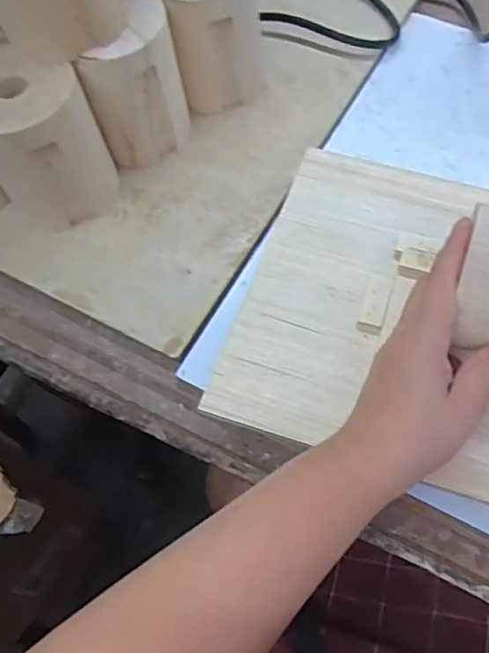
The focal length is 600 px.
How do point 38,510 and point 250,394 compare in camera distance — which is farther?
point 38,510

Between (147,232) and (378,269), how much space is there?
0.573 ft

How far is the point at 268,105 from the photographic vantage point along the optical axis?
0.497 metres

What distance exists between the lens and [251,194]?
1.506ft

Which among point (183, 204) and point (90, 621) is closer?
point (90, 621)

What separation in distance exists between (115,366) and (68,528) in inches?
20.70

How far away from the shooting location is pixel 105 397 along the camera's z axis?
445 mm

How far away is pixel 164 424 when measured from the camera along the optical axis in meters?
0.432

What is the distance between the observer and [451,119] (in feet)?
1.576

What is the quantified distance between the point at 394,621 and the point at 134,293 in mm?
307

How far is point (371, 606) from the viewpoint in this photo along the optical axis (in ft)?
1.441

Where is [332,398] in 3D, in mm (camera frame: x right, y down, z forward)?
(53, 44, 354)

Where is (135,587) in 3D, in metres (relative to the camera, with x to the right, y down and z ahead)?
(-0.049, 0.118, 0.271)

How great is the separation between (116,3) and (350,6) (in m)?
0.237

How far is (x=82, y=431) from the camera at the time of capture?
3.302ft

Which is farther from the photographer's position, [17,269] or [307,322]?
[17,269]

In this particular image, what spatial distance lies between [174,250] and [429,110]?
0.240 m

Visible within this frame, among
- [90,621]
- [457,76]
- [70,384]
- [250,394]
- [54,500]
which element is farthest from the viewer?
[54,500]

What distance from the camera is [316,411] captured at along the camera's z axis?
35.1 centimetres

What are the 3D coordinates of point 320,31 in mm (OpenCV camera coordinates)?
(68, -257, 529)

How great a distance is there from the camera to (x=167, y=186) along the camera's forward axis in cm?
47.0

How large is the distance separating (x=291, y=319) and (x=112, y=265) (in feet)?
0.472

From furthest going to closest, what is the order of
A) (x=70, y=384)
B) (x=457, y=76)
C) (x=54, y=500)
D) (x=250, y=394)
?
(x=54, y=500), (x=457, y=76), (x=70, y=384), (x=250, y=394)
